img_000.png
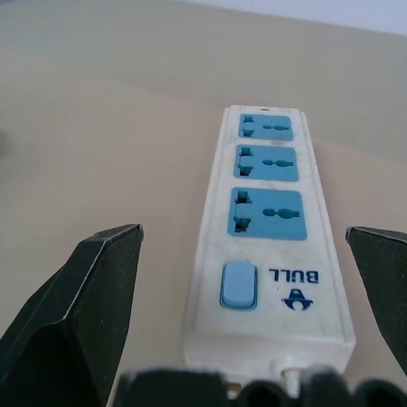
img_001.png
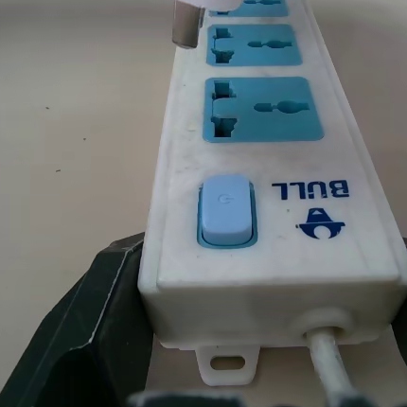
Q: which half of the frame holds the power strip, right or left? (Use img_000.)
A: Right.
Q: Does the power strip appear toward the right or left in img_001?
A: Right.
